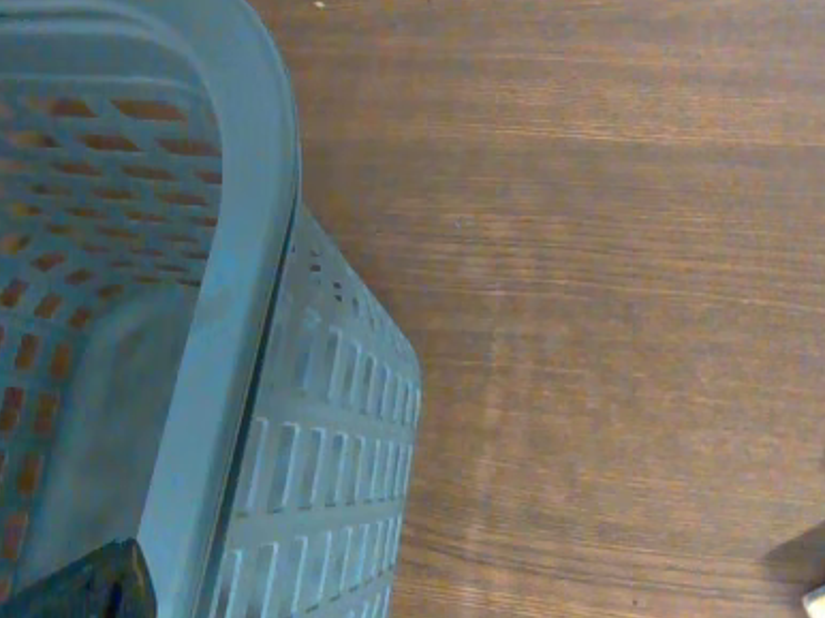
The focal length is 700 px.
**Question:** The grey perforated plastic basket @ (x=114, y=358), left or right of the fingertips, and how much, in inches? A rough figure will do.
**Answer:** 10 to the left

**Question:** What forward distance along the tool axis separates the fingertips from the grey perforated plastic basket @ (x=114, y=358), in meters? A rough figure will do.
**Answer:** 0.33

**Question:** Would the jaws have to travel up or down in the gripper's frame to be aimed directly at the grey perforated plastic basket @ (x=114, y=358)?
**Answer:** down

